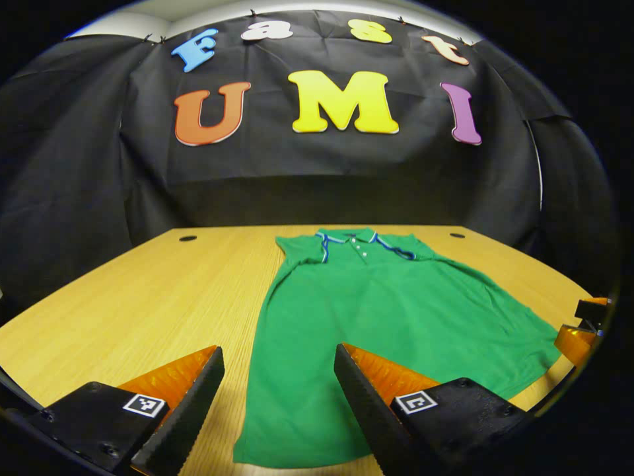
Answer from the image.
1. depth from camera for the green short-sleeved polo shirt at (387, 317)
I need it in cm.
23.5 cm
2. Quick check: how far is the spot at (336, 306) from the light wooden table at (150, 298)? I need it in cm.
27.9 cm
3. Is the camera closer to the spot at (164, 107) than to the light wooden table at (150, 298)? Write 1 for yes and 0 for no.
0
